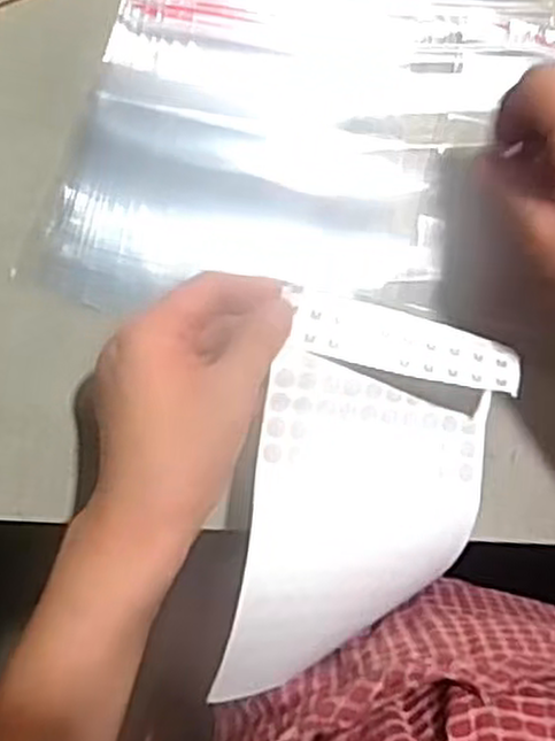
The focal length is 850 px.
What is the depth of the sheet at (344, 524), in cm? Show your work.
Edges: (340, 297), (237, 703)
Real span ≈ 20.4 cm
Span in the image = √((340 − 237)² + (703 − 297)²) = 419 px
Depth = focal length × real span ÷ span in the image = 850 × 20.4 ÷ 419 = 41.4 cm
